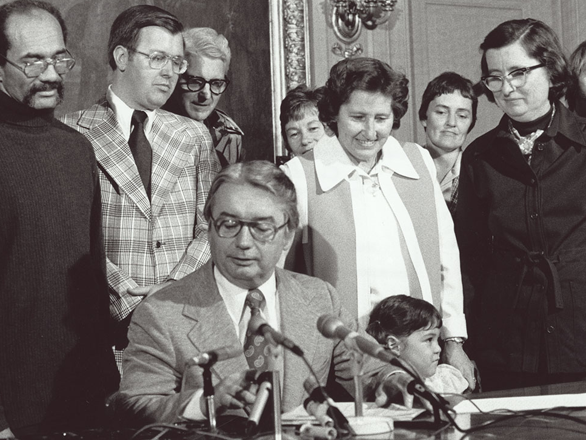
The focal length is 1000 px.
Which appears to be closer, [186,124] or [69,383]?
[69,383]

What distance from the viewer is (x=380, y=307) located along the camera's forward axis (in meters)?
3.21

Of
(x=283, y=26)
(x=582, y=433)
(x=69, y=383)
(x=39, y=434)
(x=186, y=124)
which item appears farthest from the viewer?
(x=283, y=26)

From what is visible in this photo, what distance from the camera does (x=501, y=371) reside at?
3.33 meters

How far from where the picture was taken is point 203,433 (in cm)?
217

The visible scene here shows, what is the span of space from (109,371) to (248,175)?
879 mm

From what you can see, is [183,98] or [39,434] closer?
[39,434]

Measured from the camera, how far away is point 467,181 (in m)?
3.53

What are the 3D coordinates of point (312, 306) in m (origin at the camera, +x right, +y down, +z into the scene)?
(0.05, 0.24, 2.77)

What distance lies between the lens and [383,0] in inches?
219

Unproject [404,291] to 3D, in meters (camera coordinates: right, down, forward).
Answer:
(0.37, 0.23, 3.27)

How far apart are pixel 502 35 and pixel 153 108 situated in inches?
49.2

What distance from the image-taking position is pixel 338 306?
2.86 m

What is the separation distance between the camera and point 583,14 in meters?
6.32

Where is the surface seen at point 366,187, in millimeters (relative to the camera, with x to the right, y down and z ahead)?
(245, -107, 3337)

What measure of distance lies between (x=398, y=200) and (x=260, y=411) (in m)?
1.38

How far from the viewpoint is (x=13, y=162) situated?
2.99 meters

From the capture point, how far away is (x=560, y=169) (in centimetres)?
331

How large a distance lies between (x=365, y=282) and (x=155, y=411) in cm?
102

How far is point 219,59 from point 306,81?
1324 mm

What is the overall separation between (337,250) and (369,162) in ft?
1.12

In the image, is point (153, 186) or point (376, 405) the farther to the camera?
point (153, 186)

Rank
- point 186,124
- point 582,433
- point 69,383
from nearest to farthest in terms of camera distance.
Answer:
point 582,433 → point 69,383 → point 186,124
